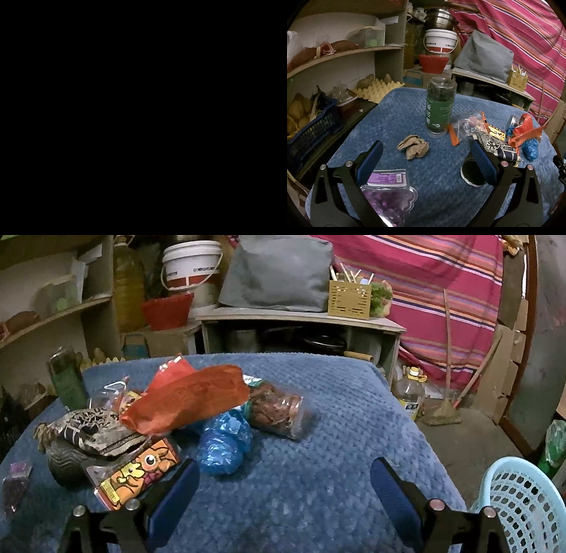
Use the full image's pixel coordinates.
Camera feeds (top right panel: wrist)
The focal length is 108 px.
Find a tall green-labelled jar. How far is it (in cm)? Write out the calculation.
Pixel: (440, 106)
Opposite edges: (426, 105), (452, 108)
Span in pixels = sqrt((452 - 426)**2 + (108 - 105)**2) = 26 px
Physical span ~ 5.4 cm
Depth = focal length * physical span / span in pixels = 108 * 5.4 / 26 = 22.4 cm
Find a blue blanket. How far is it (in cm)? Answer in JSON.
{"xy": [435, 174], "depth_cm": 17.1}
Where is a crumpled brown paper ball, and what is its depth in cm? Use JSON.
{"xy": [413, 146], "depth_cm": 18.9}
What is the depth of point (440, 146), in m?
0.23
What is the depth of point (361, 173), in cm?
5.9
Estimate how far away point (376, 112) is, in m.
0.31
